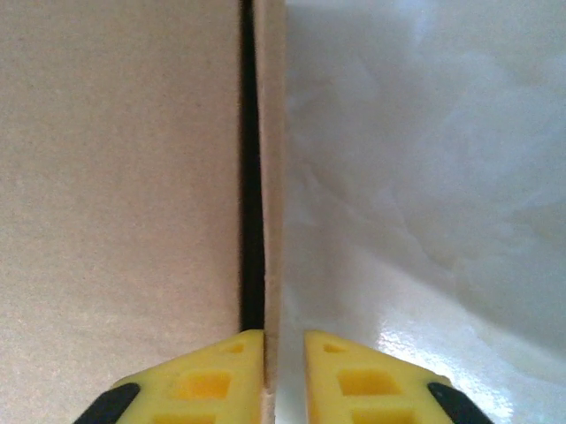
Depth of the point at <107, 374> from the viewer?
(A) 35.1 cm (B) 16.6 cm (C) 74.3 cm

(B)

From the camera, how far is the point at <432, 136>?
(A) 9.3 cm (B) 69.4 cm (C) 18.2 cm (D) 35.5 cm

(A)

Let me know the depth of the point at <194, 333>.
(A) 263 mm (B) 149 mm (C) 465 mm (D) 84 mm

(B)

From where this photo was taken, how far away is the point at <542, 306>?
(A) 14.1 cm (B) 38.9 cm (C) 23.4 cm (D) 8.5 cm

(D)

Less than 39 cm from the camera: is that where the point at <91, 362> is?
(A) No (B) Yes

(B)

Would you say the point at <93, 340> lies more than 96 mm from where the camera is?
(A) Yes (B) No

(A)

